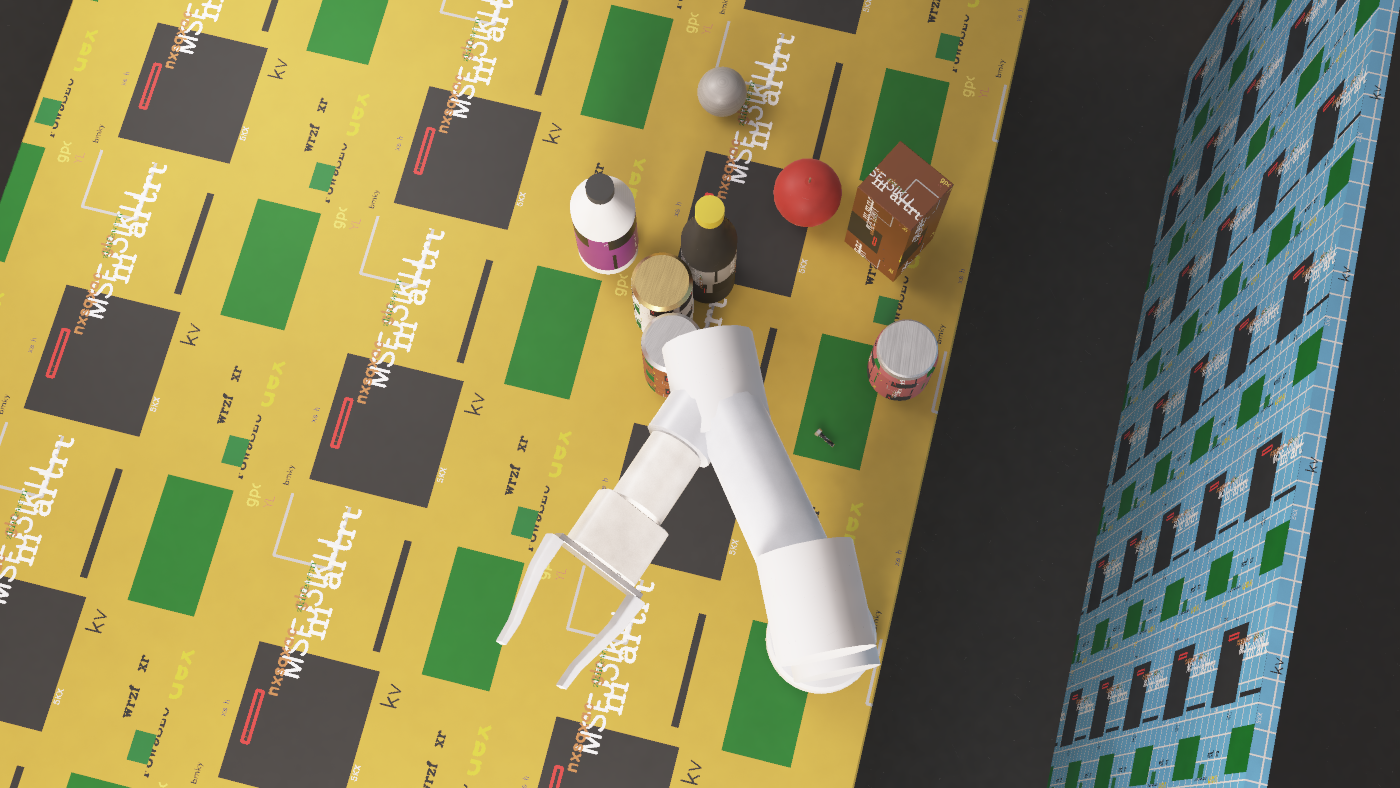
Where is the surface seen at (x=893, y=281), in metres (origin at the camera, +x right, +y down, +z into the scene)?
(0.219, -0.127, 2.051)

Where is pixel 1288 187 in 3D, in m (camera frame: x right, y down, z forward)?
(0.643, -0.226, 1.982)

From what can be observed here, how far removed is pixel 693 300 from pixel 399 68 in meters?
0.444

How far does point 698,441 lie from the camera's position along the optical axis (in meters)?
1.695

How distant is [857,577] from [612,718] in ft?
1.485

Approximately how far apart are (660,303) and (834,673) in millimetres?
428

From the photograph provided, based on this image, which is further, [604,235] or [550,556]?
[604,235]

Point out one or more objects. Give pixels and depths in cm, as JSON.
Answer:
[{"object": "bottle", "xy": [710, 250], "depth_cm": 189.2}, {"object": "jar", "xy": [902, 360], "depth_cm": 192.9}]

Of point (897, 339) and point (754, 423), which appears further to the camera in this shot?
point (897, 339)

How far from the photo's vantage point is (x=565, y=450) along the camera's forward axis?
2.007 metres

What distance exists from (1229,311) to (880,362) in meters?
0.472

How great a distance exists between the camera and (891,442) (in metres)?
2.010

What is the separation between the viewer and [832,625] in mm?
1563

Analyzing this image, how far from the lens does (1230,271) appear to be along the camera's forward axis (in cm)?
217.1

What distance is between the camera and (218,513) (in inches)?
78.34

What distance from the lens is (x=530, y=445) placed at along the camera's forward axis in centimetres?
200.8

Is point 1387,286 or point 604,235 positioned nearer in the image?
point 604,235

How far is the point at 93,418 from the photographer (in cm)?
201.5
